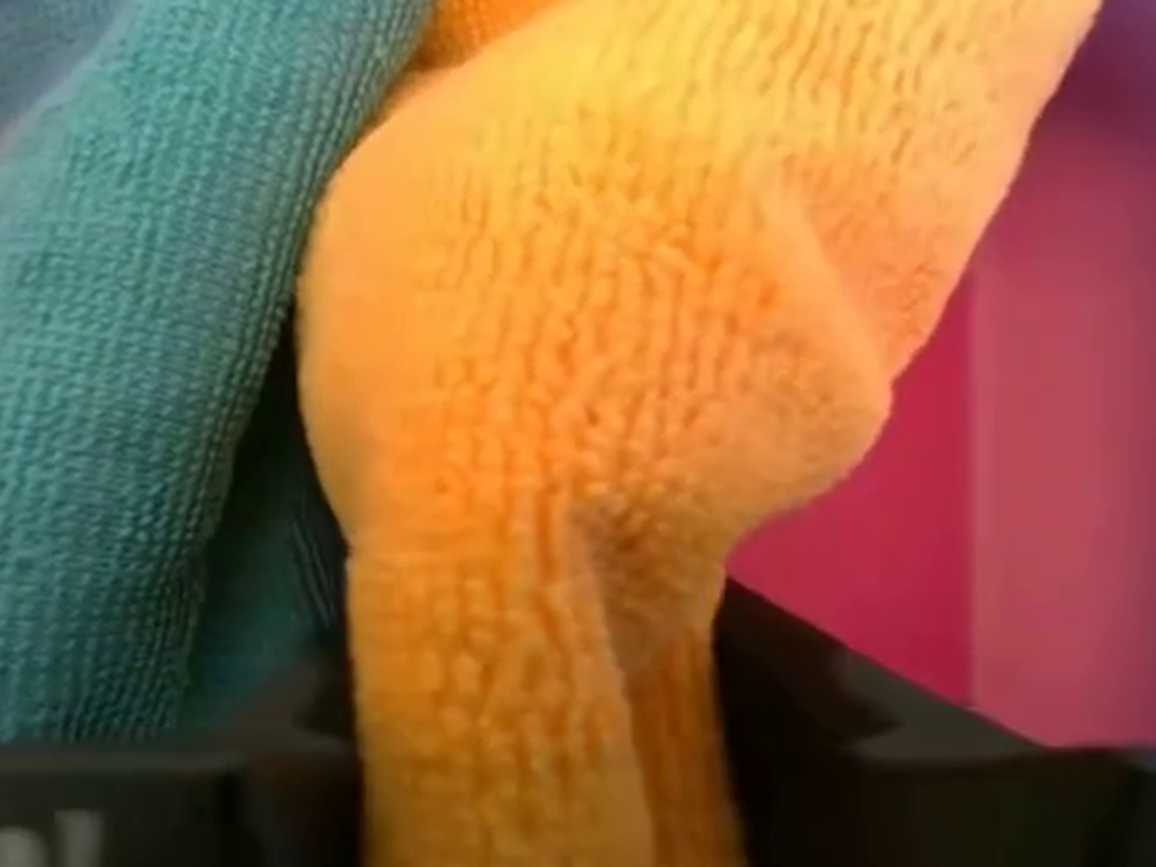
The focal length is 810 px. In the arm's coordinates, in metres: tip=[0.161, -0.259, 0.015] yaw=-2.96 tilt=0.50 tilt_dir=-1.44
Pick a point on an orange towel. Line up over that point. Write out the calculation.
Orange towel: pixel (612, 417)
Going straight down, the gripper lands at: (559, 581)
Offset right in the picture ≈ 0.000 m
Offset up in the picture ≈ 0.015 m
Picture right, in the arm's axes = (cos(yaw), sin(yaw)) = (cos(-2.96), sin(-2.96)) = (-0.984, -0.181)
Picture up, in the arm's axes = (-sin(yaw), cos(yaw)) = (0.181, -0.984)
Move = offset right * picture right + offset up * picture up = 0.000 * (-0.984, -0.181) + 0.015 * (0.181, -0.984) = (0.003, -0.015) m
New position = tip + move = (0.161, -0.259) + (0.003, -0.015) = (0.164, -0.274) m
Distance to move = sqrt(0.003^2 + (-0.015)^2) = 0.015 m
Already lined up (within 0.02 m)? 0.015 < 0.02, so yes
